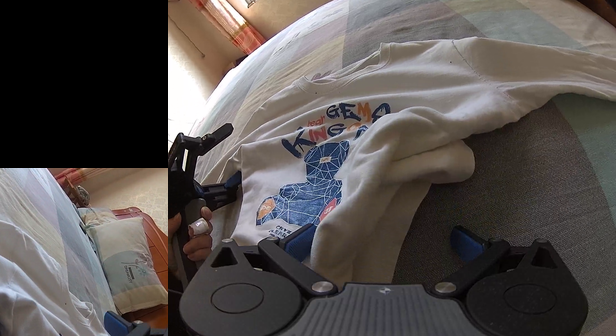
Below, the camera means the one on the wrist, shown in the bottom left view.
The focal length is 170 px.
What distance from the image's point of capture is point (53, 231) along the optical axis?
422mm

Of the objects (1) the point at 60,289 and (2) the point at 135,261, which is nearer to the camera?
(1) the point at 60,289

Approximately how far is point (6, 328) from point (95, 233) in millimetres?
1114

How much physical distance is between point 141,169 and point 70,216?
210.9cm

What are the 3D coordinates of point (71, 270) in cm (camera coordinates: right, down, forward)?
(-3.1, 4.4, 40.1)

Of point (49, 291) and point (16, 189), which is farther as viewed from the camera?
point (16, 189)

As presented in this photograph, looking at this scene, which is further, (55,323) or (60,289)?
(60,289)

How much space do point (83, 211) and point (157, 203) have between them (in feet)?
3.011

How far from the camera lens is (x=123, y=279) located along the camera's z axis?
912 mm

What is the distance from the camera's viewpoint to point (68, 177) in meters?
2.092

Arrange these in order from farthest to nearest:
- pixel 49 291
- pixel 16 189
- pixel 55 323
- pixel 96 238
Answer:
pixel 96 238, pixel 16 189, pixel 49 291, pixel 55 323

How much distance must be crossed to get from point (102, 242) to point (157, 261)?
0.471 metres

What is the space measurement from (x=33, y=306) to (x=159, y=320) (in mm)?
975

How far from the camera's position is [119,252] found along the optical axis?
39.51 inches

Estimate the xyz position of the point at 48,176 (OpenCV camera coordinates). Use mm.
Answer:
(-204, -490, 986)

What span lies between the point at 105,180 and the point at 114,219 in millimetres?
1175

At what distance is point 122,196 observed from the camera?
2.126 meters

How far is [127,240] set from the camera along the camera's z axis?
1.043 m

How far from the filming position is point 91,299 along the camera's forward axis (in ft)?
1.544

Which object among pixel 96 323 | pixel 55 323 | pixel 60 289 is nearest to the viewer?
pixel 55 323

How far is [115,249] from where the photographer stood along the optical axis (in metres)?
1.029

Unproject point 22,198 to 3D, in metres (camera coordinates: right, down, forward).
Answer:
(-0.126, -0.116, 0.327)

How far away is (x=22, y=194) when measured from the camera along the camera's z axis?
1.112 ft
